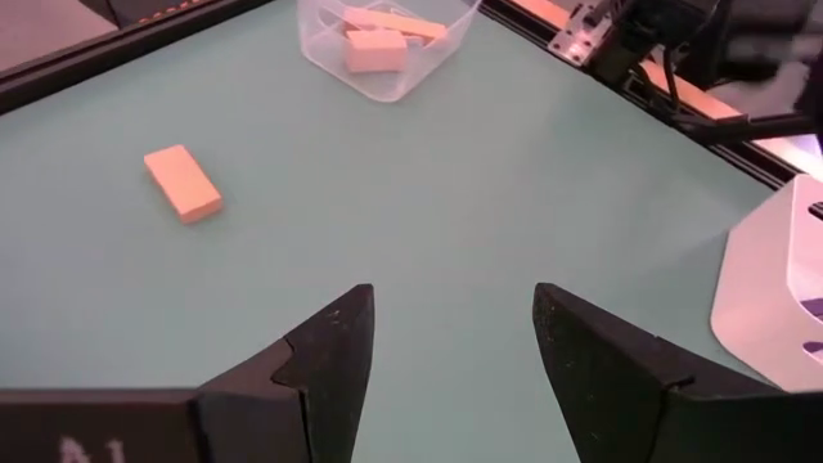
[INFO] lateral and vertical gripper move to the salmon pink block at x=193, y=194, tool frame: left: 17cm, down: 2cm
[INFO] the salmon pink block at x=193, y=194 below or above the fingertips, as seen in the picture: above
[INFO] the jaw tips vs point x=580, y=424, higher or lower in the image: higher
